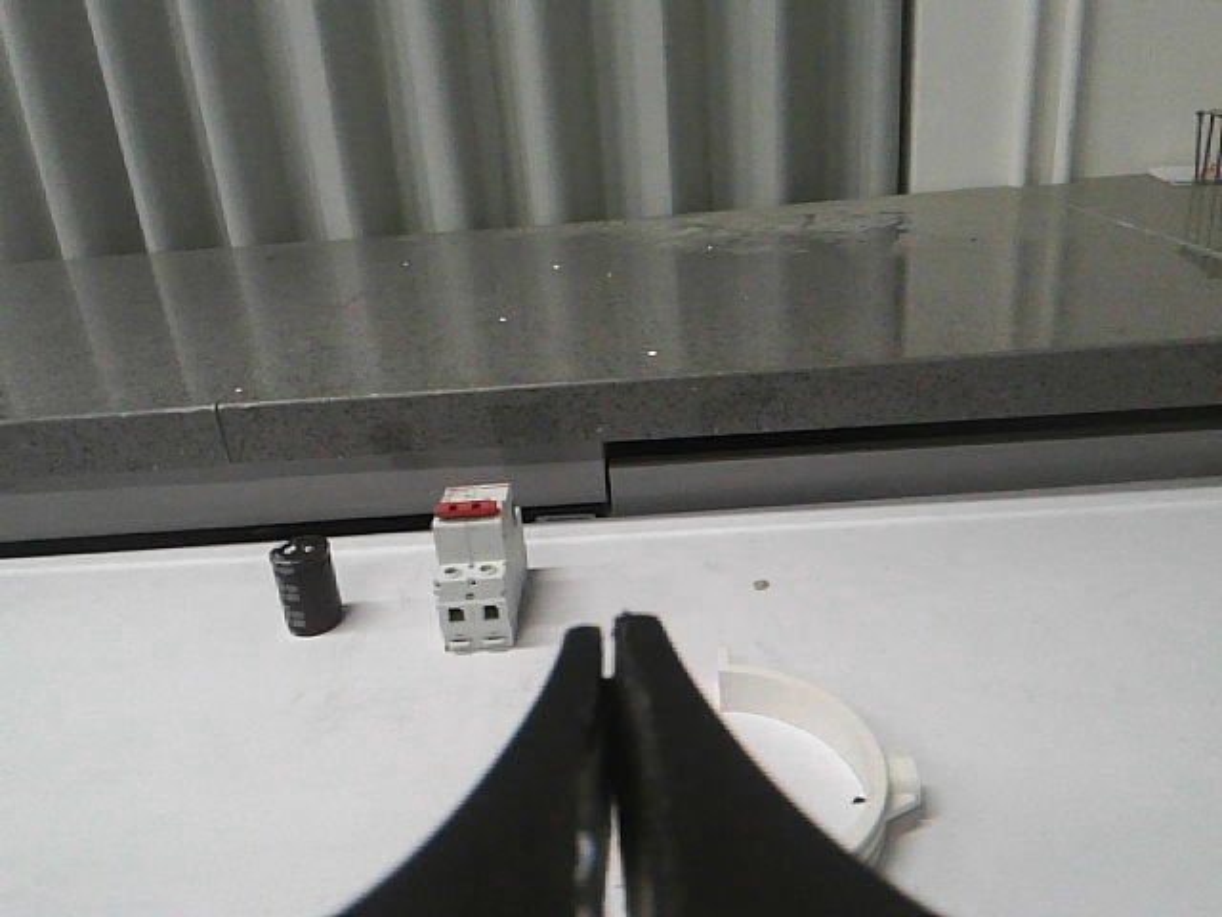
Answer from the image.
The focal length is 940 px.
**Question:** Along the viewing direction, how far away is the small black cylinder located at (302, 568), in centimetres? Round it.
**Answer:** 49 centimetres

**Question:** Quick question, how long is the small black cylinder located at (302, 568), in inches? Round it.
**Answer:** 2 inches

